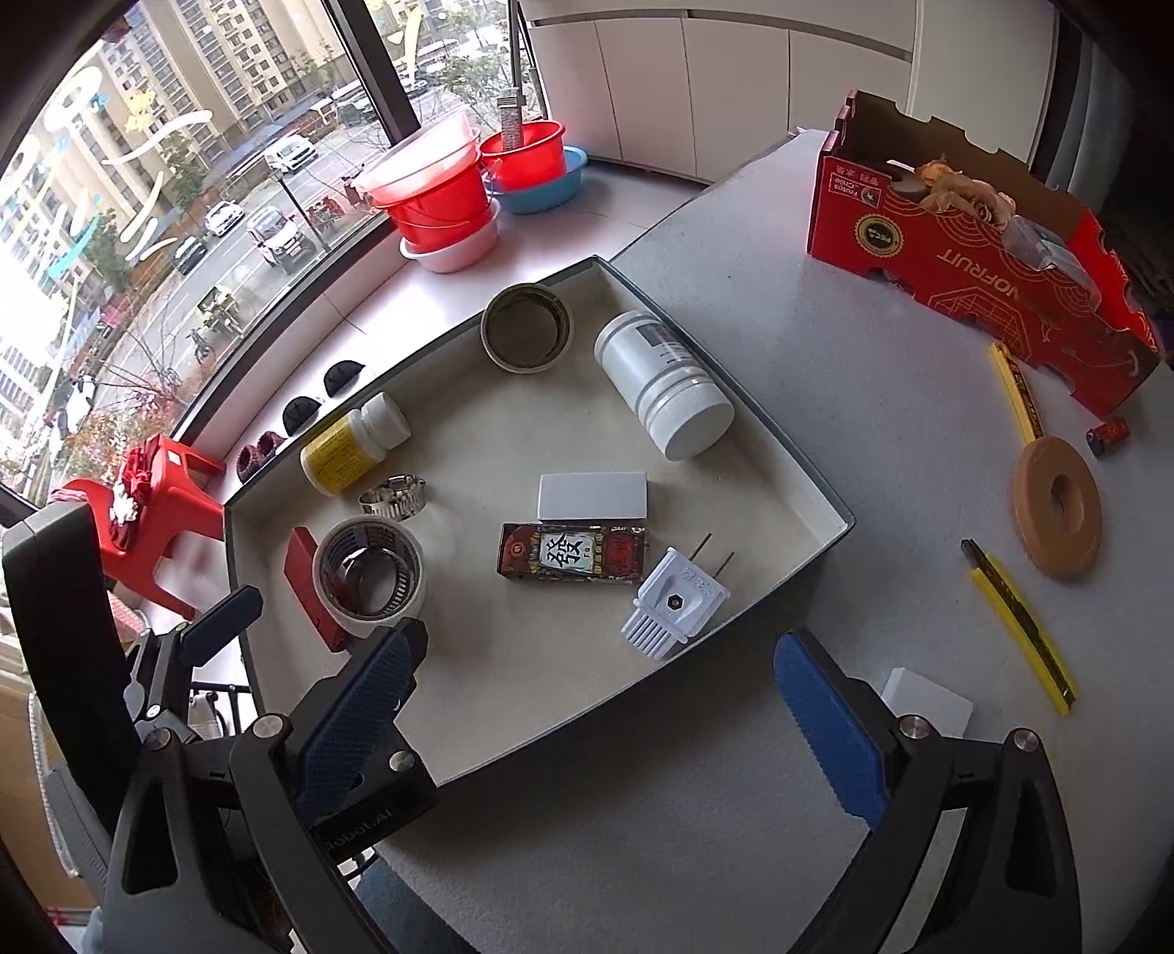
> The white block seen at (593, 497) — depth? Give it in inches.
8.0
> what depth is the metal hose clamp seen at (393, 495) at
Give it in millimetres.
223
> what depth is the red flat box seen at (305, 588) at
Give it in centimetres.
20.8
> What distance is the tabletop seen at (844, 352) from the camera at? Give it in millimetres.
231
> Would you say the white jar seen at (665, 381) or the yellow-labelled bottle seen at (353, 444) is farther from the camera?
yellow-labelled bottle
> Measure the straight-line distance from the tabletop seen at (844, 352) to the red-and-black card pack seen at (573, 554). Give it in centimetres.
19.9
